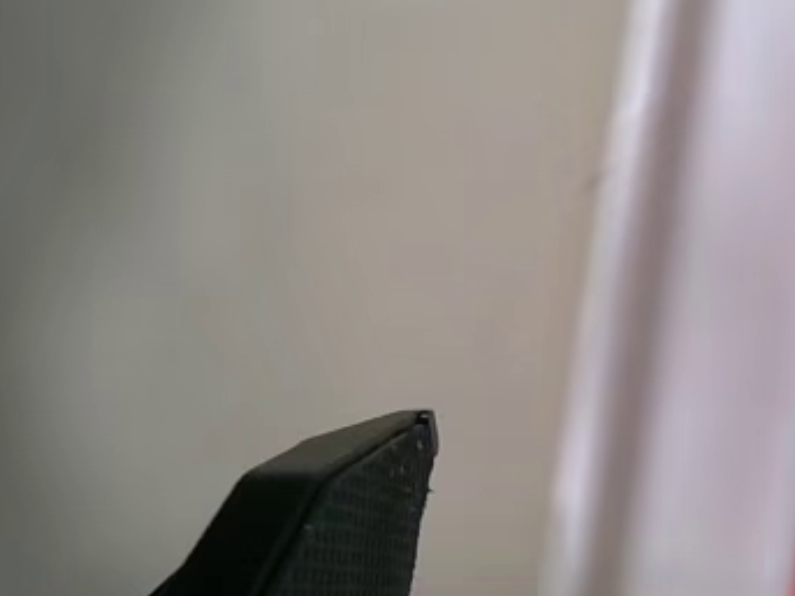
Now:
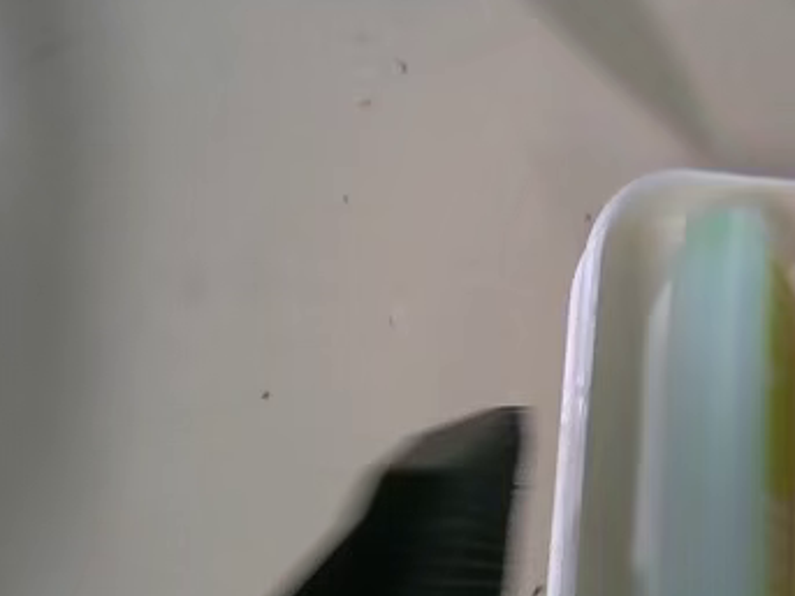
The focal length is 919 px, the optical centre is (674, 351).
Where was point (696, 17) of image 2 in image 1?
out of view
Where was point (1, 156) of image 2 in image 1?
out of view
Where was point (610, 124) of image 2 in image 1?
out of view
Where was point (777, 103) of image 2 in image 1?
out of view
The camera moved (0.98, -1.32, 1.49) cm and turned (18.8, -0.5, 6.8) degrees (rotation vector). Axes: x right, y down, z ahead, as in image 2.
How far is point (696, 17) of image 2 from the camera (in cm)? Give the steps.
Match in image 1: out of view, so can't triangulate
Estimated depth ~ 17.7 cm
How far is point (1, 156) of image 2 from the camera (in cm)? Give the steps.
Match in image 1: out of view, so can't triangulate
Estimated depth ~ 14.8 cm
